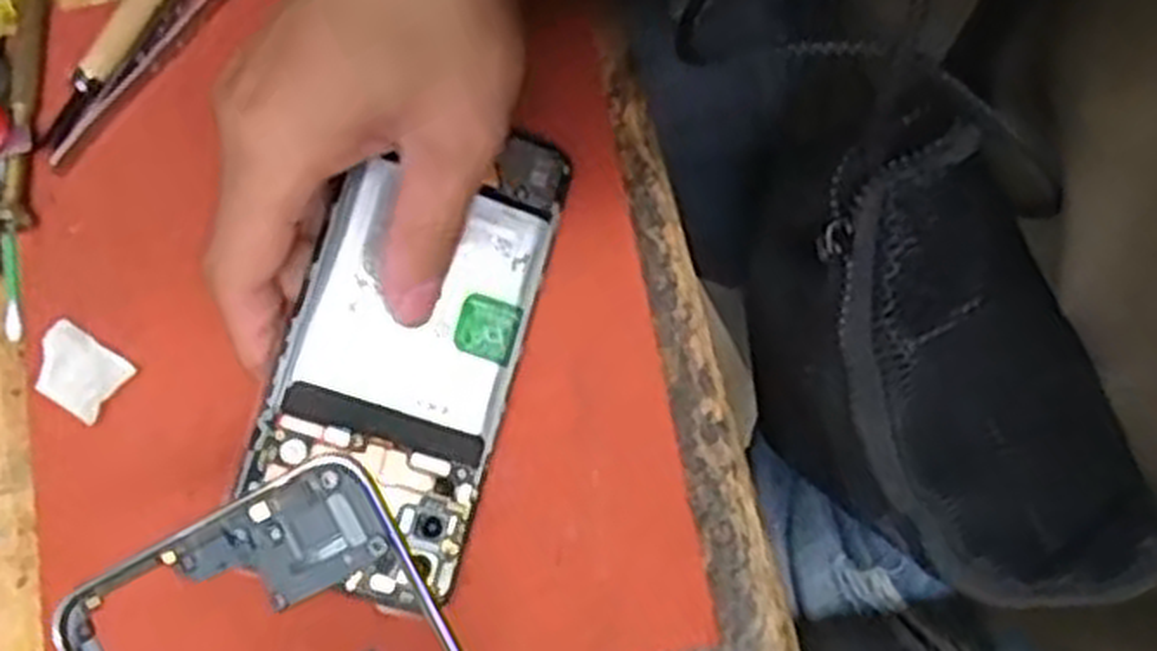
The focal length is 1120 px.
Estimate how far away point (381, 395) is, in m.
0.34
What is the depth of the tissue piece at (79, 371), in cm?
36.0
